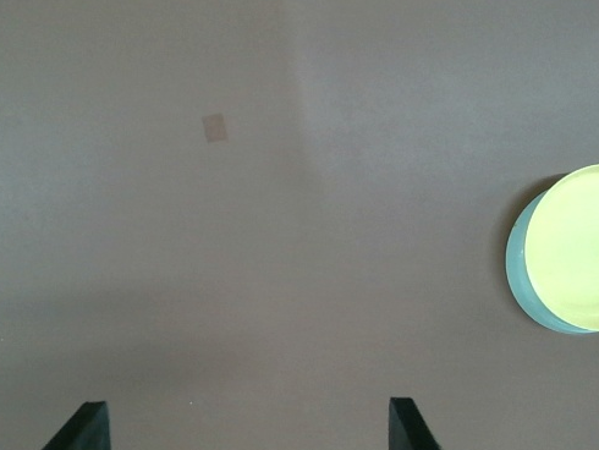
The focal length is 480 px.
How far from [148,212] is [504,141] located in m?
0.413

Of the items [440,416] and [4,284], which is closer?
[4,284]

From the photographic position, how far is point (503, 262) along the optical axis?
21.96 inches

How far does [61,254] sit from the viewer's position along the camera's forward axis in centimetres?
52.4

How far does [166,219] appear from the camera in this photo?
0.530 metres

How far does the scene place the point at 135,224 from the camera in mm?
527

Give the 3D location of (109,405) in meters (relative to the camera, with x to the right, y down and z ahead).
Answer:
(-0.220, 0.209, 0.536)

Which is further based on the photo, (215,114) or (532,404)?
(532,404)

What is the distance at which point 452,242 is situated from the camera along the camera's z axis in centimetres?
55.2

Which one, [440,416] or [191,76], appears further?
[440,416]

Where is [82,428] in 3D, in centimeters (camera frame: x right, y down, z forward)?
(-6.0, 5.7, 12.8)

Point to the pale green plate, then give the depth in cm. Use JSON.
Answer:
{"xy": [518, 283], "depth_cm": 53.8}

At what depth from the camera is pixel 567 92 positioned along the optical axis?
1.810 ft

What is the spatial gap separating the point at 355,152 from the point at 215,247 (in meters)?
0.191

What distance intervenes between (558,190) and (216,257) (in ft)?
1.279

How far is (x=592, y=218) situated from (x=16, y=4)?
27.02 inches

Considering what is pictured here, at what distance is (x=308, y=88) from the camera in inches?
20.97

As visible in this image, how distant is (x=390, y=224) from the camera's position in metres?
0.546
